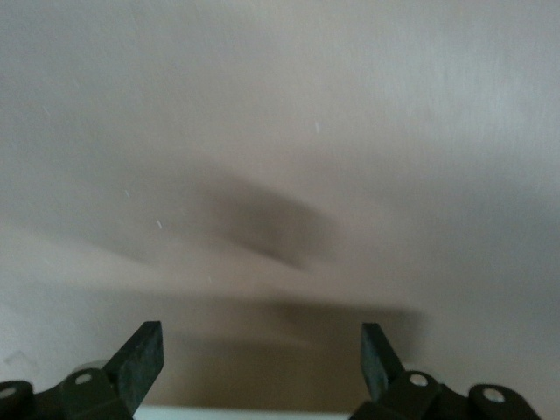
> What distance separates the surface at (158,100) from the surface at (179,368)? [centimeters] A rough figure will do.
19 centimetres.
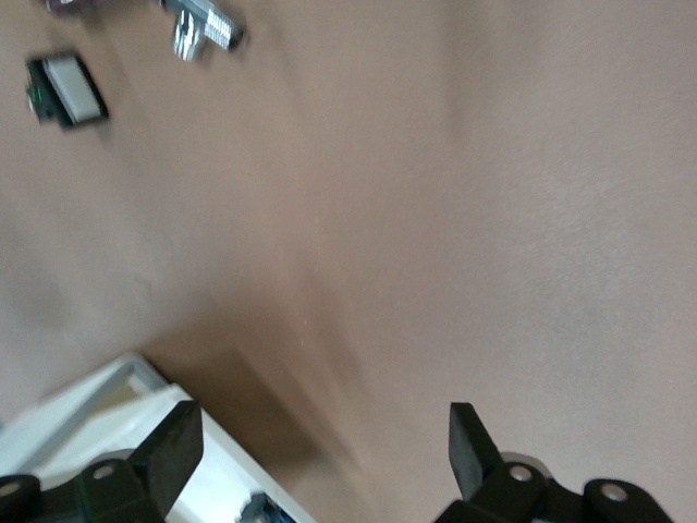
> What distance separates the surface at (193,365) from the surface at (578,242)? [centimeters] A rough figure will do.
40 centimetres.
